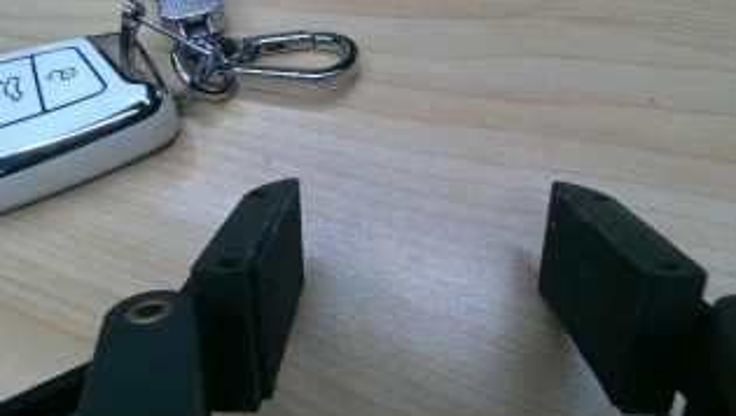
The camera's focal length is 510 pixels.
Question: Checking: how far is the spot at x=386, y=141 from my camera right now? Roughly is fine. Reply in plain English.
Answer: Looks like 5 inches.

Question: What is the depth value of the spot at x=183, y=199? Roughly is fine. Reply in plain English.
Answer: Depth: 5 inches.

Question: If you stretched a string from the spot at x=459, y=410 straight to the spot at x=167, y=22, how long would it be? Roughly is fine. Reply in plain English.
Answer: It's about 5 inches.

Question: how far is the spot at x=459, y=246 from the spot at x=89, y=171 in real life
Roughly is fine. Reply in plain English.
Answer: They're about 3 inches apart.

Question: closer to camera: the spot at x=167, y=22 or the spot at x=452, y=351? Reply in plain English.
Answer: The spot at x=452, y=351 is closer to the camera.

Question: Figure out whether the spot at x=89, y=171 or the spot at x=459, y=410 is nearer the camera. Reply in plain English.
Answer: The spot at x=459, y=410.

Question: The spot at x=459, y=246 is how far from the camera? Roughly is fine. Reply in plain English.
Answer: About 4 inches from the camera.

